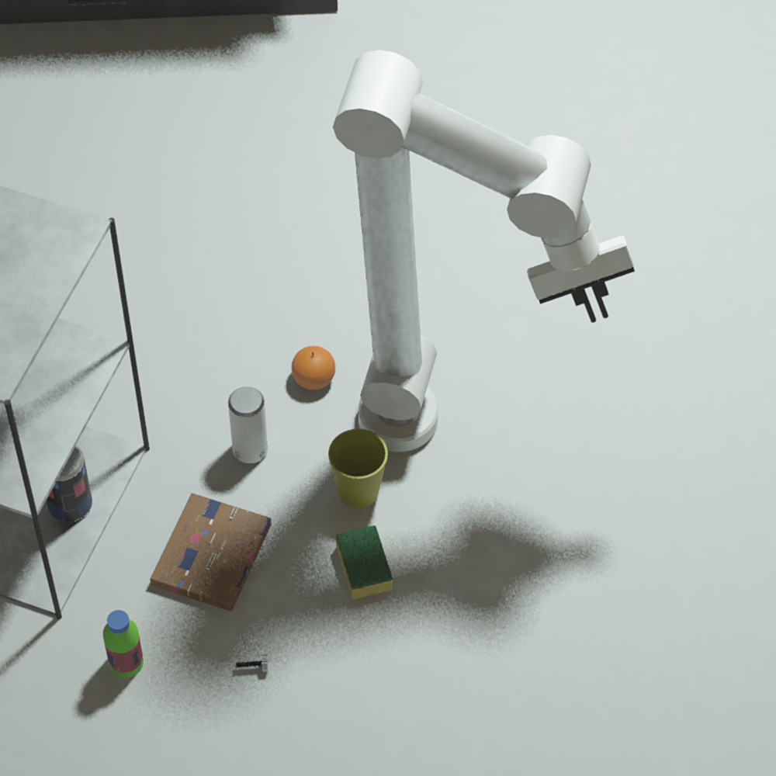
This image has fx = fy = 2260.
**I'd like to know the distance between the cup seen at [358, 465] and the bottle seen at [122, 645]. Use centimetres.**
Around 47 centimeters.

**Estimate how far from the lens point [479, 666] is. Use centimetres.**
Around 319 centimeters.

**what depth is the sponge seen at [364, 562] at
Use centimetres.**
Around 324 centimeters.

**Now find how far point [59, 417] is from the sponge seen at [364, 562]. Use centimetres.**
Around 49 centimeters.

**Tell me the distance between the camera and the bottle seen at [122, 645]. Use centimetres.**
Around 310 centimeters.

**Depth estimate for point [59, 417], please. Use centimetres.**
Around 309 centimeters.

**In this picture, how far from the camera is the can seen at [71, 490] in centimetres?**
Around 324 centimeters.

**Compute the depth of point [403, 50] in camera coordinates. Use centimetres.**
Around 385 centimeters.

